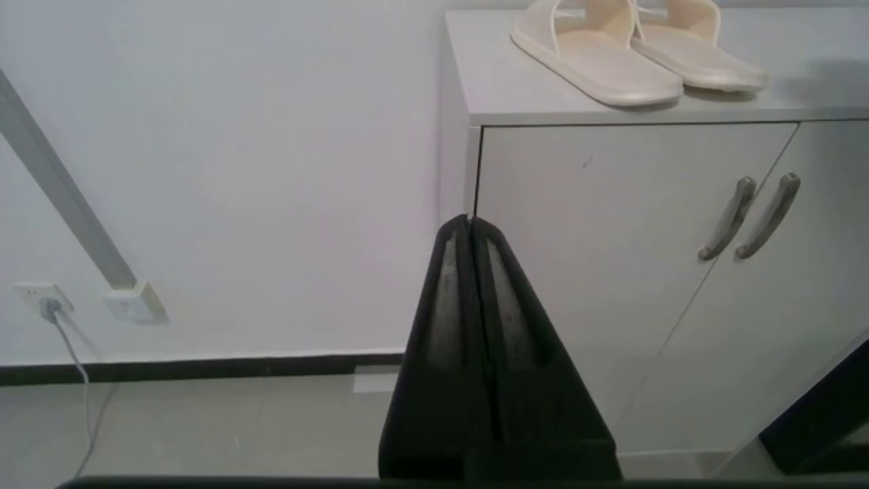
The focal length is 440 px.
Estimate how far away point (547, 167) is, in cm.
38.2
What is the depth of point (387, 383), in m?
1.03
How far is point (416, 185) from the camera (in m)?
0.74
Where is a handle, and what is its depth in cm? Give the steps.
Position in the image: (747, 185)
Opposite edges: (708, 260), (753, 179)
Size in the image = √((753 - 708)² + (260 - 179)²) = 93 px
Real size ≈ 9.4 cm
Depth = focal length × real size / size in the image = 440 × 9.4 / 93 = 44.5 cm
